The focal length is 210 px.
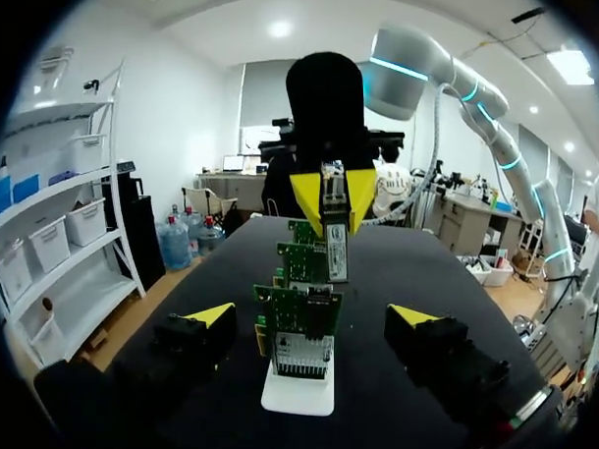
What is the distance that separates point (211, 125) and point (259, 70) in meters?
1.206

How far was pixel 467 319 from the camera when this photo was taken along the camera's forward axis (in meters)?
0.259

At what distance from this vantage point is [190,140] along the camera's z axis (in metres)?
2.266

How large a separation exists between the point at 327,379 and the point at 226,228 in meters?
2.244

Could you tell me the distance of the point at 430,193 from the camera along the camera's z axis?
6.773 feet

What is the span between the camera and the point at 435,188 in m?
1.943

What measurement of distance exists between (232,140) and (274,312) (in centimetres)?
346.3

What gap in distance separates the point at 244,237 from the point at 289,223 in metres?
0.345

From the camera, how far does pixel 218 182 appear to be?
3122 millimetres

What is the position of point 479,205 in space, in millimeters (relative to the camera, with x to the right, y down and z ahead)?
(1891, -219, 1558)

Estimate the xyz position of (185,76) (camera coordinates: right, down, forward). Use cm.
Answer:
(-143.2, -182.9, 175.9)

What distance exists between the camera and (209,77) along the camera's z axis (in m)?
2.234

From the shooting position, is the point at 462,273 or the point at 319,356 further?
the point at 462,273

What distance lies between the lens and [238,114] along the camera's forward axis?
292.9 centimetres

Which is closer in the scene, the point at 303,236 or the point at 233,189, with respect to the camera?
the point at 303,236

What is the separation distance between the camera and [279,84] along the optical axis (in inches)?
105.08

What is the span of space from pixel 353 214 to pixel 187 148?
2.729m

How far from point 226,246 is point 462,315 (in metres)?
0.583

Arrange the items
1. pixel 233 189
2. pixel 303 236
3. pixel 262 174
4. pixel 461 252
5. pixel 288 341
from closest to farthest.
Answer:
1. pixel 288 341
2. pixel 303 236
3. pixel 461 252
4. pixel 262 174
5. pixel 233 189

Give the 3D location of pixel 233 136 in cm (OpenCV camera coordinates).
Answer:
(-110.0, -145.4, 306.3)

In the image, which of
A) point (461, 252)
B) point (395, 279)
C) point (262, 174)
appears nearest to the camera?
point (395, 279)

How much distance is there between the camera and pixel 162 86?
4.898ft

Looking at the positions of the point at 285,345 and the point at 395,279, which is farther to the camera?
the point at 395,279
